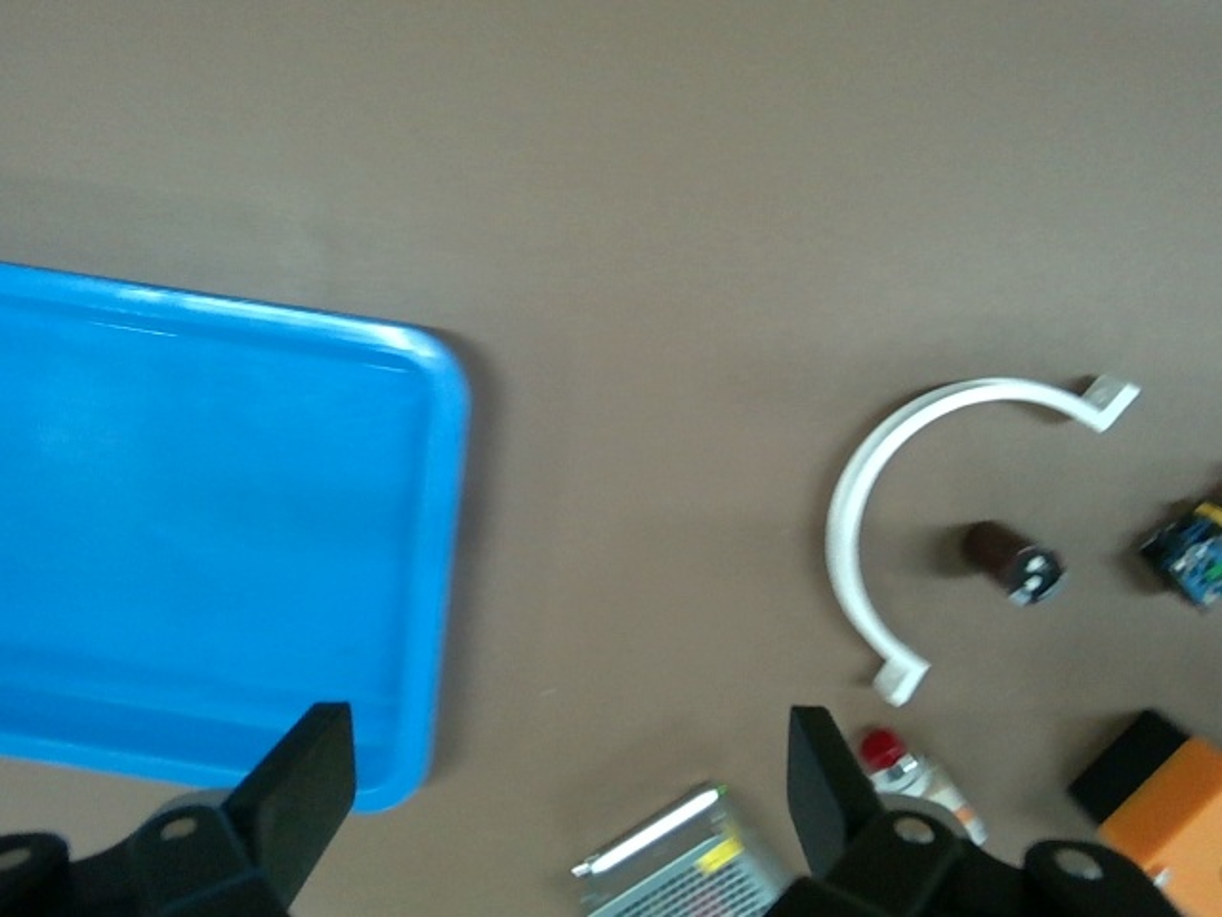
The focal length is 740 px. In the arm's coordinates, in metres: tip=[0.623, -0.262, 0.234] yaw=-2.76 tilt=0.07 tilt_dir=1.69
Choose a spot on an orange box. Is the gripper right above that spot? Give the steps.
Orange box: at (1165, 812)
Going straight down, the gripper lands at: (606, 515)
Gap right in the image ≈ 0.282 m
Gap up in the image ≈ -0.150 m
Image right, in the arm's axes = (cos(yaw), sin(yaw)) = (cos(-2.76), sin(-2.76)) = (-0.928, -0.372)
Image up, in the arm's axes = (-sin(yaw), cos(yaw)) = (0.372, -0.928)
Move = gap right × image right + gap up × image up = 0.282 × (-0.928, -0.372) + (-0.150) × (0.372, -0.928) = (-0.317, 0.034) m
Goal = tip + move = (0.623, -0.262) + (-0.317, 0.034) = (0.306, -0.228) m
Length of the move = √((-0.317)² + 0.034²) = 0.319 m
Lined up (within 0.02 m)? 0.319 ≥ 0.02, so no
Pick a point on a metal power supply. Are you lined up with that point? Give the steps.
Metal power supply: at (678, 870)
Going straight down, the gripper lands at: (606, 515)
Gap right in the image ≈ 0.036 m
Gap up in the image ≈ -0.189 m
Image right, in the arm's axes = (cos(yaw), sin(yaw)) = (cos(-2.76), sin(-2.76)) = (-0.928, -0.372)
Image up, in the arm's axes = (-sin(yaw), cos(yaw)) = (0.372, -0.928)
Move = gap right × image right + gap up × image up = 0.036 × (-0.928, -0.372) + (-0.189) × (0.372, -0.928) = (-0.104, 0.162) m
Goal = tip + move = (0.623, -0.262) + (-0.104, 0.162) = (0.519, -0.100) m
Length of the move = √((-0.104)² + 0.162²) = 0.193 m
Lined up (within 0.02 m)? 0.193 ≥ 0.02, so no
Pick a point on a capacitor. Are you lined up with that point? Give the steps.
Capacitor: at (1011, 558)
Going straight down, the gripper lands at: (606, 515)
Gap right in the image ≈ 0.194 m
Gap up in the image ≈ -0.014 m
Image right, in the arm's axes = (cos(yaw), sin(yaw)) = (cos(-2.76), sin(-2.76)) = (-0.928, -0.372)
Image up, in the arm's axes = (-sin(yaw), cos(yaw)) = (0.372, -0.928)
Move = gap right × image right + gap up × image up = 0.194 × (-0.928, -0.372) + (-0.014) × (0.372, -0.928) = (-0.185, -0.059) m
Goal = tip + move = (0.623, -0.262) + (-0.185, -0.059) = (0.438, -0.321) m
Length of the move = √((-0.185)² + (-0.059)²) = 0.194 m
Lined up (within 0.02 m)? 0.194 ≥ 0.02, so no
